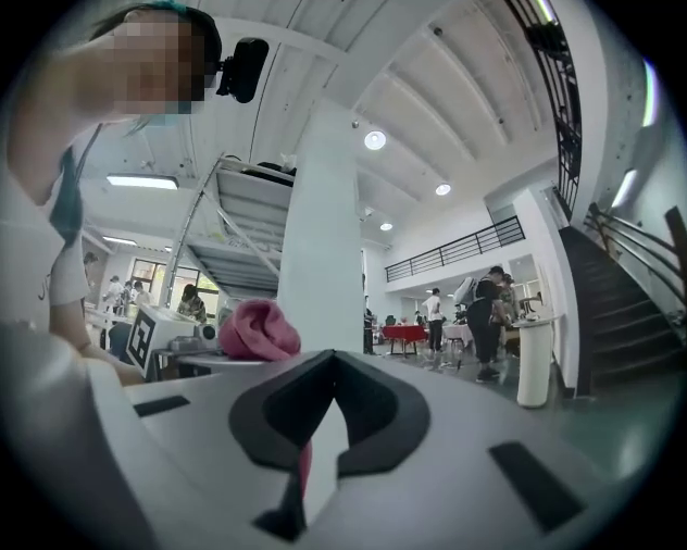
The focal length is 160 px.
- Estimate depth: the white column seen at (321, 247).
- Roughly 513 mm from the viewpoint.
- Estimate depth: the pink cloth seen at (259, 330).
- Roughly 116 mm from the viewpoint.
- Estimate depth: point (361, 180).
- Roughly 4950 mm from the viewpoint.
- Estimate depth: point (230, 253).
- Roughly 664 mm from the viewpoint.
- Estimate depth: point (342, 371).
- Roughly 96 mm from the viewpoint.
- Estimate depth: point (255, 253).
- Roughly 648 mm from the viewpoint.
